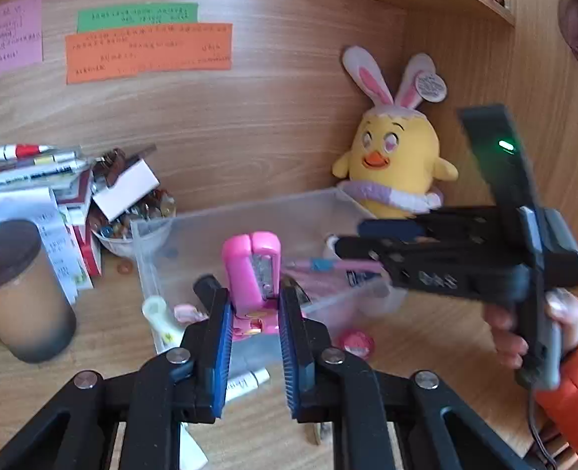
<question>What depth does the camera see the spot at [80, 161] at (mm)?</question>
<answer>234 mm</answer>
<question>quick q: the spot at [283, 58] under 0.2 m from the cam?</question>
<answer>No</answer>
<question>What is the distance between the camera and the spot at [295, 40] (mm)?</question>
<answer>370 mm</answer>
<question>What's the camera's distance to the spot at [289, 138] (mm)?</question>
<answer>457 mm</answer>
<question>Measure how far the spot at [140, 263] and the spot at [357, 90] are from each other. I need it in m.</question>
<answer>0.428 m</answer>
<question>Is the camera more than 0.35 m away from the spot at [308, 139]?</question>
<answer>Yes</answer>
